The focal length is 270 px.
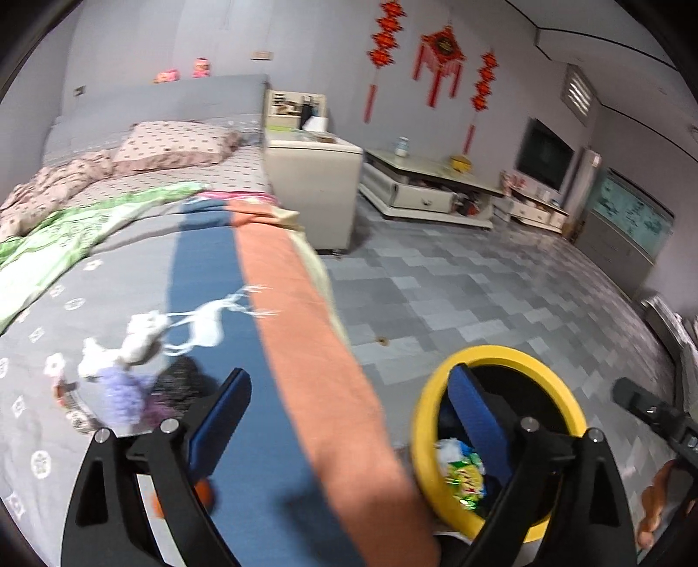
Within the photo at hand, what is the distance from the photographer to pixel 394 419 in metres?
0.795

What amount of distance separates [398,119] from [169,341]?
2594 millimetres

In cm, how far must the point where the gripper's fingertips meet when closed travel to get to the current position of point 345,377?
18.9

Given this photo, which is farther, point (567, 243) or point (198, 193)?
point (567, 243)

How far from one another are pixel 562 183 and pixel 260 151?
475.2 centimetres

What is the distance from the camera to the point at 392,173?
6.297ft

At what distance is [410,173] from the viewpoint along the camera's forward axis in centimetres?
184.2

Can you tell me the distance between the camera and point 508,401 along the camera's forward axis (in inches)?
13.40

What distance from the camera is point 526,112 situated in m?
2.275

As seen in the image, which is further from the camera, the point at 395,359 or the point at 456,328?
the point at 456,328

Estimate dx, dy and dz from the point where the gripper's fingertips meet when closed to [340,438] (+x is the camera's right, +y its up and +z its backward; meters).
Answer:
(-0.009, -0.105, -0.110)

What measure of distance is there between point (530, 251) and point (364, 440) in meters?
2.958

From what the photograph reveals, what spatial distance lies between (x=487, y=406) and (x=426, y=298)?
1303 millimetres

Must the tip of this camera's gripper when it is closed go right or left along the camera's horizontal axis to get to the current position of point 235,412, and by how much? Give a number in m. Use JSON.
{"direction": "left", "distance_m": 0.045}

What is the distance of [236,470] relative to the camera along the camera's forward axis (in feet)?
0.621

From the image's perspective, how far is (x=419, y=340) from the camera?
1.098 meters

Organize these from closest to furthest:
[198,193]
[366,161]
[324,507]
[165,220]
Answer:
[324,507] < [165,220] < [198,193] < [366,161]

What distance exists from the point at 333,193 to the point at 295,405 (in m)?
1.149

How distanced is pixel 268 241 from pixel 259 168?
80.2 cm

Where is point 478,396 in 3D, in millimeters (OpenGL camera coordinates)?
(47, -36, -85)

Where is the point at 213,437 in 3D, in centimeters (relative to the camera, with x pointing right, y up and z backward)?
(-4.5, -4.6, -7.1)

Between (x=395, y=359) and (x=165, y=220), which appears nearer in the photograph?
(x=165, y=220)

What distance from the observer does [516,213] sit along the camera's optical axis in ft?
9.754

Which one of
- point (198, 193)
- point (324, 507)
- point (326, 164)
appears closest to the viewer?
point (324, 507)

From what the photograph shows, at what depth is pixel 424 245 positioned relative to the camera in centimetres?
180.9

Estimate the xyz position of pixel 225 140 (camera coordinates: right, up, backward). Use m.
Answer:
(-0.728, 0.925, -1.265)

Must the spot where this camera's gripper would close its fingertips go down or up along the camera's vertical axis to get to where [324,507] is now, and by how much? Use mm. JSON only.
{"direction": "down", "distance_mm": 146}
